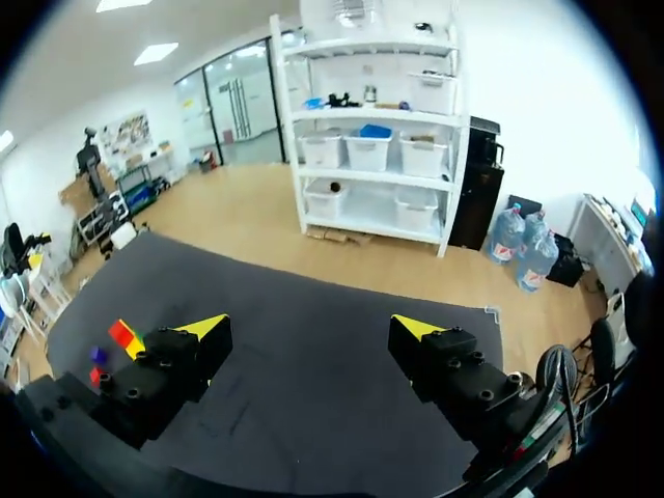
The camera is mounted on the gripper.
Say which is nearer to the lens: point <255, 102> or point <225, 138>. point <255, 102>
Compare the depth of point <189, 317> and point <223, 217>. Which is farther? point <223, 217>
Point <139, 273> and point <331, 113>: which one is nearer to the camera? point <139, 273>
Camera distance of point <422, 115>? roughly 0.97 metres
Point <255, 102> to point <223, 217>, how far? roughly 2.22 metres
